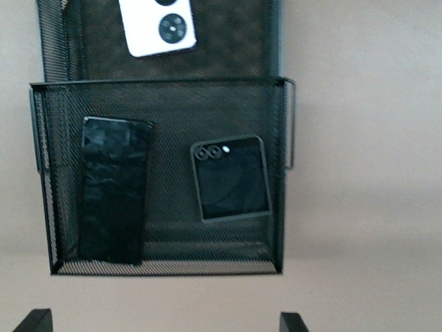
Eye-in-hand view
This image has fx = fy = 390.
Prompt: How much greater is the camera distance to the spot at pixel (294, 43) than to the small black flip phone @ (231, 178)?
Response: 122 mm.

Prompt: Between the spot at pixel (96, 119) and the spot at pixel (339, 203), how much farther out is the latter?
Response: 161 mm.

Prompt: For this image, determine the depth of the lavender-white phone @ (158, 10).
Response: 422 mm.

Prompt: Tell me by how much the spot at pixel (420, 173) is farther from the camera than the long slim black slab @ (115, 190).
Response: 151 mm.

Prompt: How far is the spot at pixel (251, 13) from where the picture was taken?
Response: 503 mm.

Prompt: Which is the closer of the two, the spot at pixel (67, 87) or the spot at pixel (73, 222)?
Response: The spot at pixel (67, 87).

